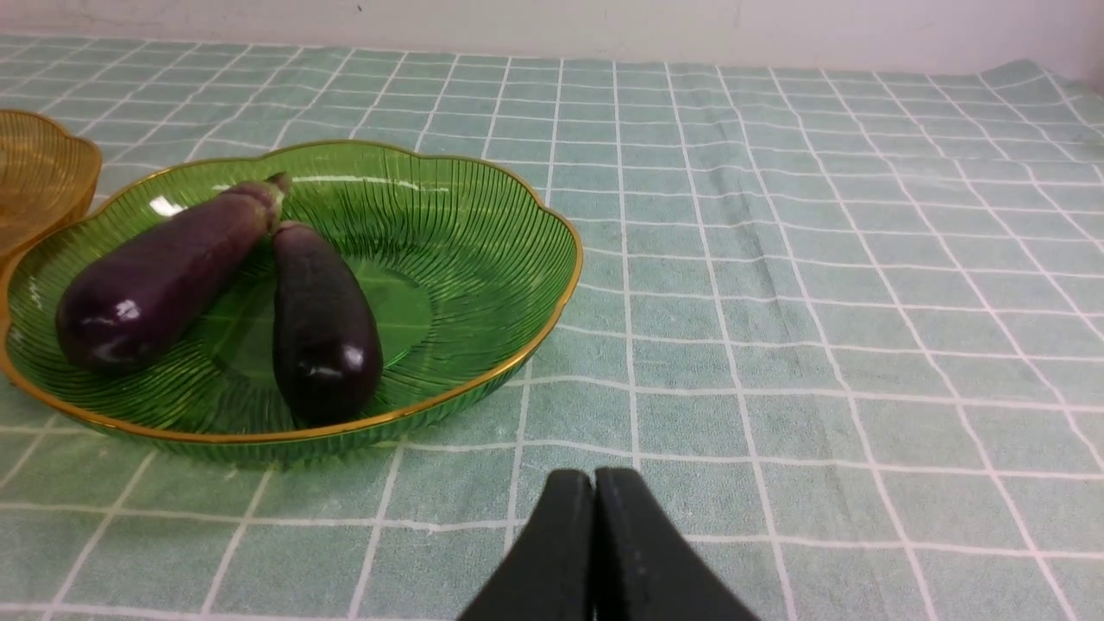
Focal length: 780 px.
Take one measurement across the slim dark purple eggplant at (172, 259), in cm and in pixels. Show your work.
Physical size ≈ 4.6 cm
Endpoints: (152, 227), (204, 309)
Apparent size = √((204 - 152)² + (309 - 227)²) = 97 px
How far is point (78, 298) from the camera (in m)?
0.318
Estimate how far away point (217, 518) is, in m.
0.281
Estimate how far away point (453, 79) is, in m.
0.668
